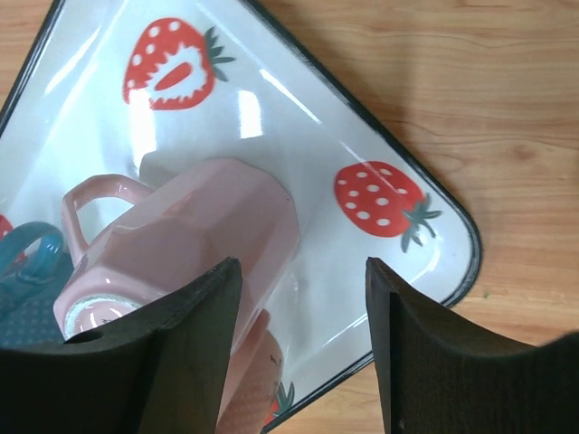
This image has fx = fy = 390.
If the blue mug located at (0, 316) is going to bump into the pink mug located at (218, 214) by moving sideways, it has to move which way in the picture, left or right? right
Of the left or right border of the picture, which does the blue mug located at (0, 316) sit away from? right
